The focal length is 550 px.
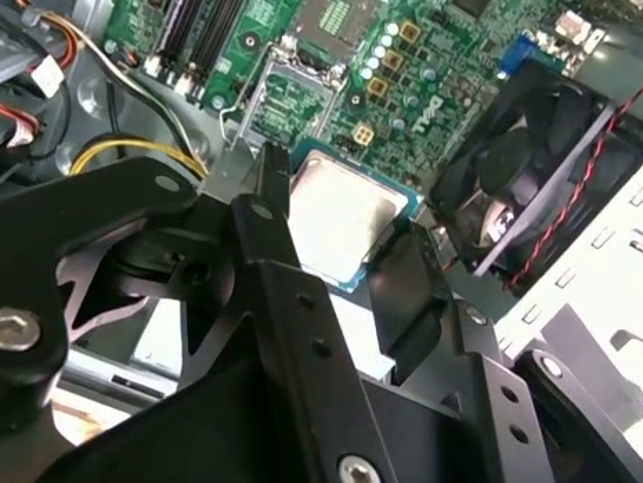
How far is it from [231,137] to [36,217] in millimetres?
291

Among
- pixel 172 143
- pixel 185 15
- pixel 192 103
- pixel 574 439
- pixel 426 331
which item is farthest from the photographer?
pixel 172 143

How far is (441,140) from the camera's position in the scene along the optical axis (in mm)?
370

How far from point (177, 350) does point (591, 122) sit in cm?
20.9

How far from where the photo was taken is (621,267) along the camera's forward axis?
43.6 centimetres

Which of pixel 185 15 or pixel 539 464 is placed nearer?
pixel 539 464

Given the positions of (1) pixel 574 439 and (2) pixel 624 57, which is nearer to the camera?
(1) pixel 574 439

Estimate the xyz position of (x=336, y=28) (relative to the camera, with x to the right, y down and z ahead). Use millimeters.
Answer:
(9, -128, 331)

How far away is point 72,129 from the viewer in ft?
1.188

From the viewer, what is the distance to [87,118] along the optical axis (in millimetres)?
360

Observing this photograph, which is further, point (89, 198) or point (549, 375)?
point (549, 375)

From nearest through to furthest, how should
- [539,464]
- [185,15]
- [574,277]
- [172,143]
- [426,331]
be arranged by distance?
[539,464] < [426,331] < [574,277] < [185,15] < [172,143]

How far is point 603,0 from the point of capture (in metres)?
0.284

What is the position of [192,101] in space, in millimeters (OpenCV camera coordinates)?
(-80, -87, 339)

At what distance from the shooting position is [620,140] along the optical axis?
0.225m

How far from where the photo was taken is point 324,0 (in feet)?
1.055

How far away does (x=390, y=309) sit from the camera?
0.471 feet

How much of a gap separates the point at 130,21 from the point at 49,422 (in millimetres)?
308

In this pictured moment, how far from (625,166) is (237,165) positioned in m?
0.196

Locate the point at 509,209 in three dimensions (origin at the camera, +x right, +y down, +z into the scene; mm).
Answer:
(90, -15, 267)

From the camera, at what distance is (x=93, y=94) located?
35.2 centimetres

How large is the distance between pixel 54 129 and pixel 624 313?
45.9 cm
